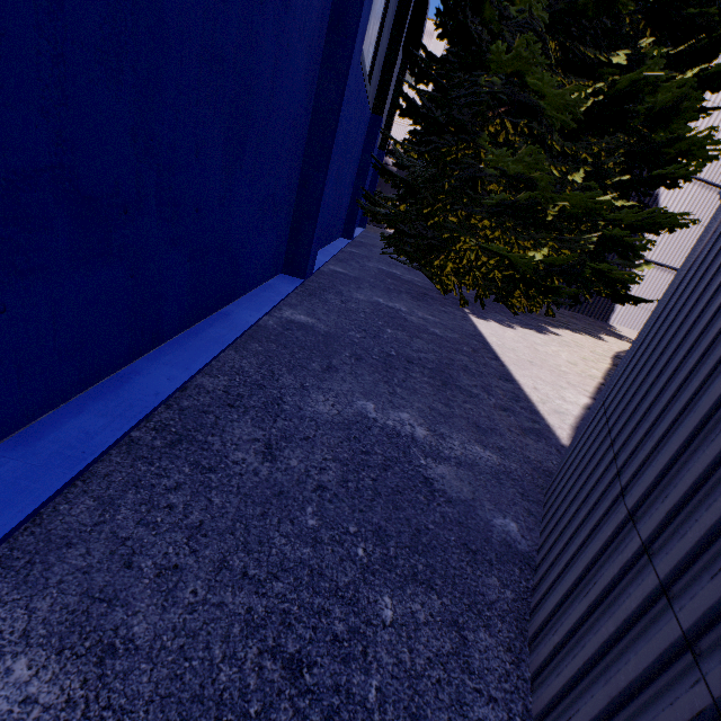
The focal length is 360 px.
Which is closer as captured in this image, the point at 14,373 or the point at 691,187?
the point at 14,373

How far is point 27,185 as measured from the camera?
1.84 m

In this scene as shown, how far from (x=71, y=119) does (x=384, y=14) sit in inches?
548

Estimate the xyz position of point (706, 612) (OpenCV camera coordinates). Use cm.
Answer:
(100, 73, 104)

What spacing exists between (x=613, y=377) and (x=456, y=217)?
7.14 meters

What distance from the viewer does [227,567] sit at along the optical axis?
1.87m

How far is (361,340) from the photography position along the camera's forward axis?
540 centimetres

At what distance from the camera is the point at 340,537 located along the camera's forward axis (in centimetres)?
222

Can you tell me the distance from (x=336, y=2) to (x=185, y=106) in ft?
15.8

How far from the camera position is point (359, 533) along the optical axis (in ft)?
7.50

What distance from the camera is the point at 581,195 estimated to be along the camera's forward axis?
804cm

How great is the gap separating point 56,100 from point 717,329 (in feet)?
11.1

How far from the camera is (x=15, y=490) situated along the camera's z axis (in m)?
1.88

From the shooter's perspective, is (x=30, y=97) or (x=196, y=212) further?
(x=196, y=212)

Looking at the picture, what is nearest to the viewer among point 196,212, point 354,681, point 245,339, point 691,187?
point 354,681

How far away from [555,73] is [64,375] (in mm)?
10969

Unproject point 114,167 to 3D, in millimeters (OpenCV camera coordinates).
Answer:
(-1614, -1267, 2363)

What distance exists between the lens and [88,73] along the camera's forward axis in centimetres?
200

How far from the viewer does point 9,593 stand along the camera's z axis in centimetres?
153

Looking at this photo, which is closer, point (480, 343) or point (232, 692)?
point (232, 692)

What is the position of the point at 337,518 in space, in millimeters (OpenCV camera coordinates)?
(-150, 1027, 2340)

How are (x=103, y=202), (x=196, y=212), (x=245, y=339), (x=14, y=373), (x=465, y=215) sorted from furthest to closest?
(x=465, y=215) > (x=245, y=339) > (x=196, y=212) > (x=103, y=202) > (x=14, y=373)

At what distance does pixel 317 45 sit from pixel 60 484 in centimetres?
684
